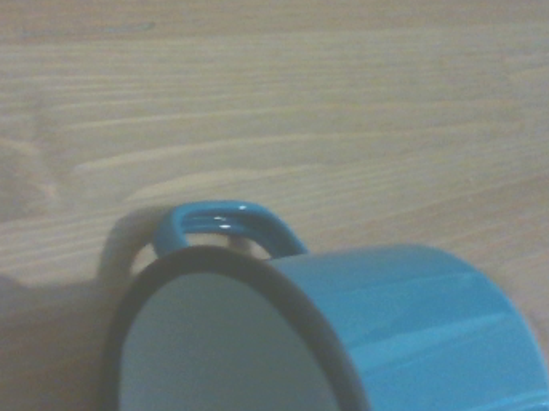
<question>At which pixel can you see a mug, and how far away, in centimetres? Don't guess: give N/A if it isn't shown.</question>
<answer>(400, 381), 20.1 centimeters</answer>
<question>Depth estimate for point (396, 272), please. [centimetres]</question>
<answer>The depth of point (396, 272) is 22.9 centimeters.</answer>
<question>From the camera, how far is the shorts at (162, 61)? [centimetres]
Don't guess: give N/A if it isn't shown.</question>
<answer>N/A</answer>
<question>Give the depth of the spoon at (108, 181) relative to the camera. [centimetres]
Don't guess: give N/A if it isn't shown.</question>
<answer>N/A</answer>
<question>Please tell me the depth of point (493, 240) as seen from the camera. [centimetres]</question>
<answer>In this image, the depth of point (493, 240) is roughly 36.6 centimeters.</answer>
